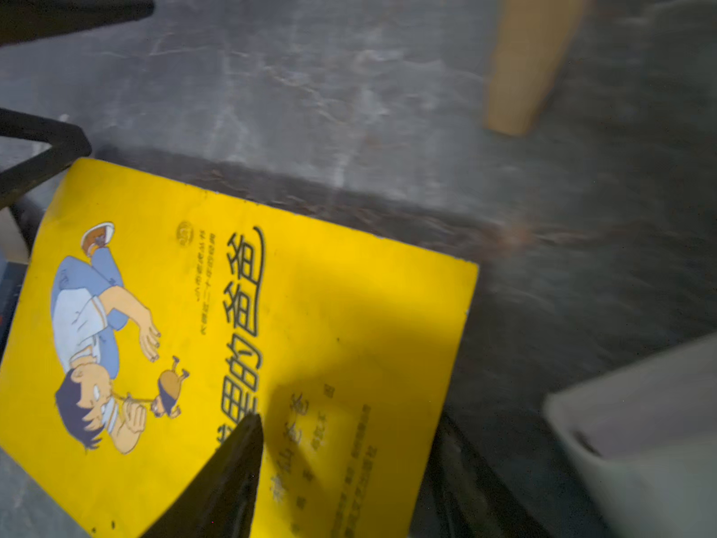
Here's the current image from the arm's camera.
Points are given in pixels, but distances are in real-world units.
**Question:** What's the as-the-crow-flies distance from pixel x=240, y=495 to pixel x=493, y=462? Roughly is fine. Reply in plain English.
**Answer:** It's about 7 cm.

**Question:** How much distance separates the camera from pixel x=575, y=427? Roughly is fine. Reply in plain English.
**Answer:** It's roughly 9 cm from the lens.

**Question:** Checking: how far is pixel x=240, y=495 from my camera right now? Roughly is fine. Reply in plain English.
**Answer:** It's 8 cm away.

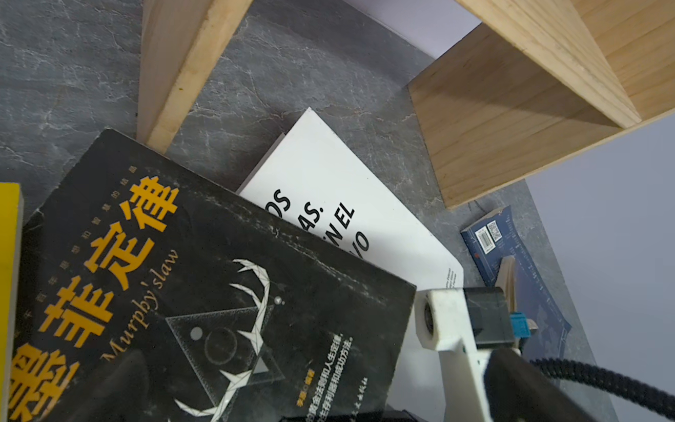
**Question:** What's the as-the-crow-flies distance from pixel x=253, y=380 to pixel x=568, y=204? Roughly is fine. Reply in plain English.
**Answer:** It's about 70 cm.

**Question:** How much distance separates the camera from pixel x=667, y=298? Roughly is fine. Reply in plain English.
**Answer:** It's roughly 60 cm from the lens.

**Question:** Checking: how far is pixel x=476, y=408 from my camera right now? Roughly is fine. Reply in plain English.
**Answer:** It's 20 cm away.

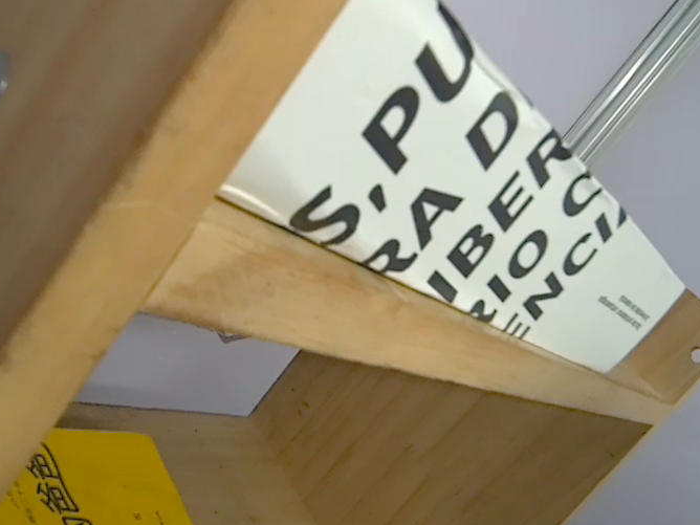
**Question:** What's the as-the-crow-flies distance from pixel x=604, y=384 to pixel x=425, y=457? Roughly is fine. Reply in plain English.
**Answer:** It's about 21 cm.

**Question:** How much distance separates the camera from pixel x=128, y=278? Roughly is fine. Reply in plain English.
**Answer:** It's roughly 9 cm from the lens.

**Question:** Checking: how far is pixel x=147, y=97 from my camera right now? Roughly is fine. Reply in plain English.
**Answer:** It's 8 cm away.

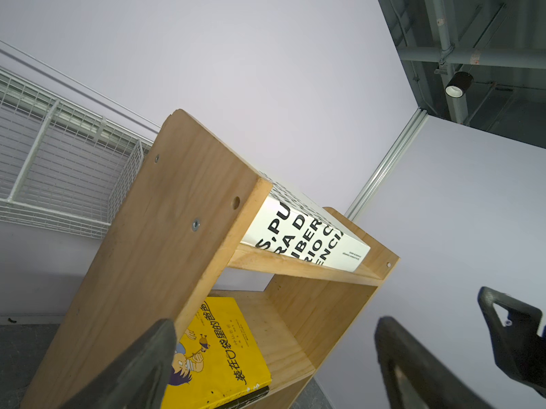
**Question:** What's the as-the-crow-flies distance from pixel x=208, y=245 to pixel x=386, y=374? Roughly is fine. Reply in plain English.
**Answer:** It's about 12 cm.

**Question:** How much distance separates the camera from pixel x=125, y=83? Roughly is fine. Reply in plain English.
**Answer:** It's roughly 38 cm from the lens.

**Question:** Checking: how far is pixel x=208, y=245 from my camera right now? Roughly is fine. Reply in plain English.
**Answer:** It's 16 cm away.

